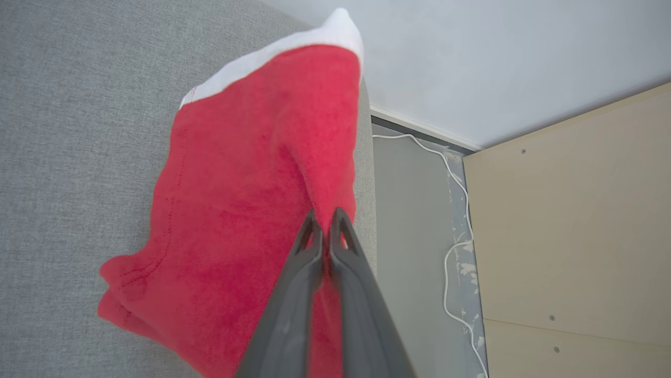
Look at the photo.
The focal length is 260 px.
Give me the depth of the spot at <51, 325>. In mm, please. Depth: 147 millimetres.
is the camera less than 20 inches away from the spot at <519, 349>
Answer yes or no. No.
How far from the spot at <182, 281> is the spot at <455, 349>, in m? ~0.864 metres
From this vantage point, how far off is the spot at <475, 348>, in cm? The depth is 78.7 centimetres.
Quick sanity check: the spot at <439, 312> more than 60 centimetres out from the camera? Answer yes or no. Yes.
